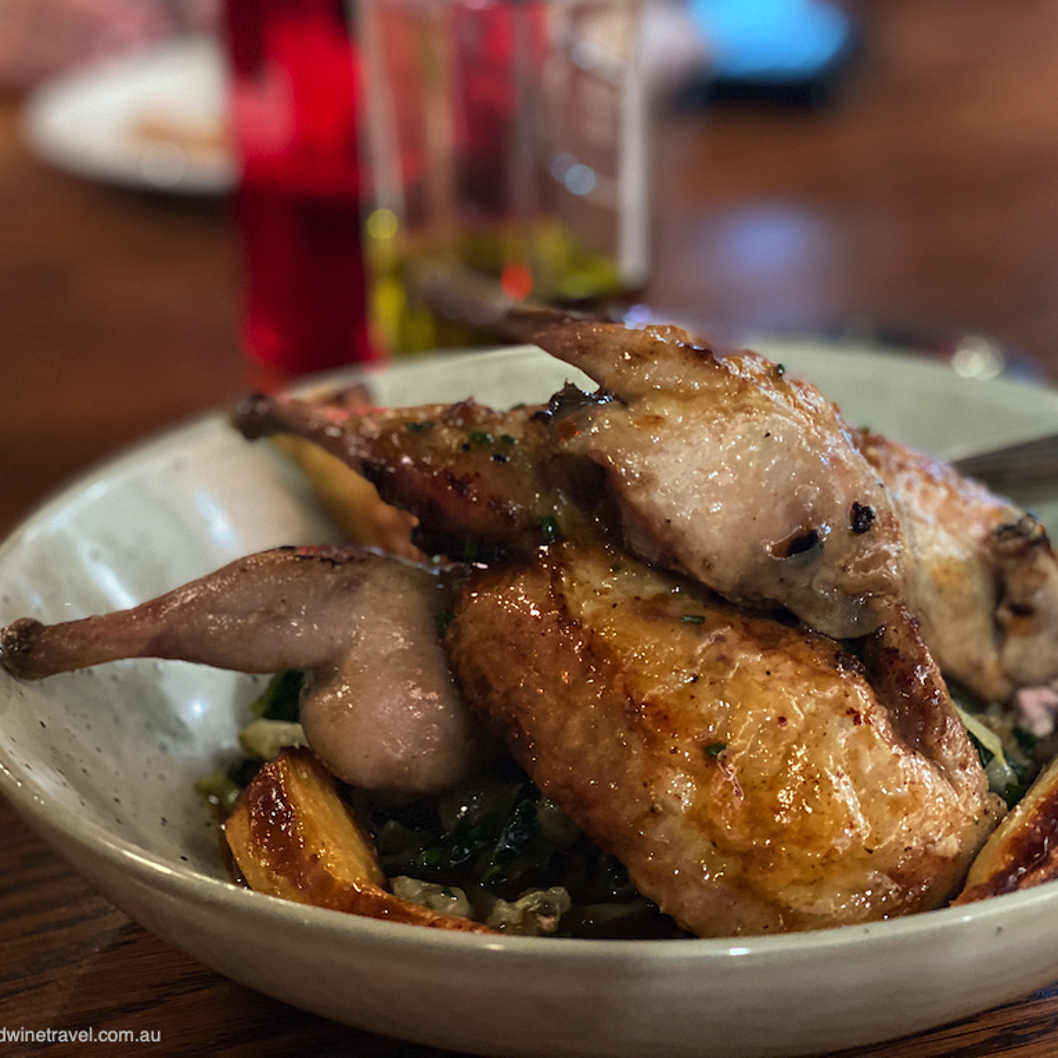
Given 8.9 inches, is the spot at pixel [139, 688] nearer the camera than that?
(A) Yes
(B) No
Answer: B
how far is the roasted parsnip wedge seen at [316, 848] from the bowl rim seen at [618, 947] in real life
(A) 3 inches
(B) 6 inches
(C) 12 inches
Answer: A
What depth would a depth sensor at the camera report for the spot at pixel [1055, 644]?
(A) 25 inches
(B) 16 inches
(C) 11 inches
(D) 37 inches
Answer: B
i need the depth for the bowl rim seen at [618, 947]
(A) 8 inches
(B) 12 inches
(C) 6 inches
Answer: B
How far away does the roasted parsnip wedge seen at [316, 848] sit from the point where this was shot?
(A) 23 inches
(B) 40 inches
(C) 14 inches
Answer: C
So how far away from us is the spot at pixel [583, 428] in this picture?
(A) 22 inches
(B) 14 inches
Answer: B
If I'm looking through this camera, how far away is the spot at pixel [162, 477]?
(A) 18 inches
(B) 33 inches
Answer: A
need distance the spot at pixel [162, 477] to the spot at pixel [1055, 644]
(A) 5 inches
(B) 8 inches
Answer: B
